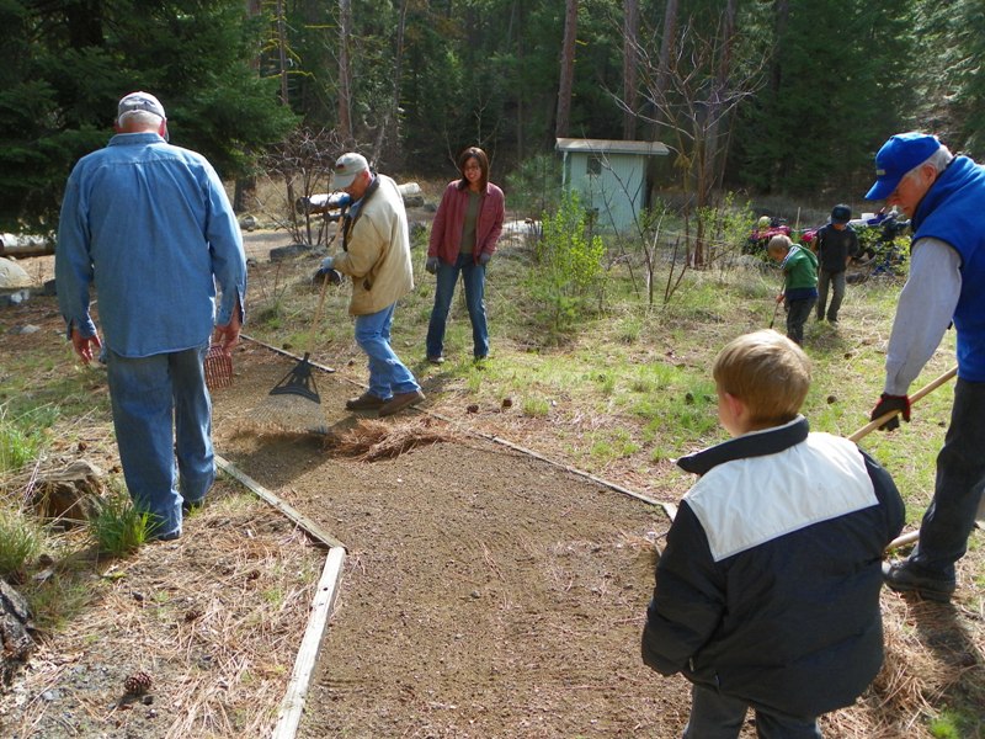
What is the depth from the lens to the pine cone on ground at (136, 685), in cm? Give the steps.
Edges: (123, 684), (152, 684)
Actual size parallel to the image plane ~ 10.0 cm
Apparent size = 152 - 123 = 29 px
Focal length ~ 770 px
Depth = focal length * actual size / apparent size = 770 * 10.0 / 29 = 265.5 cm
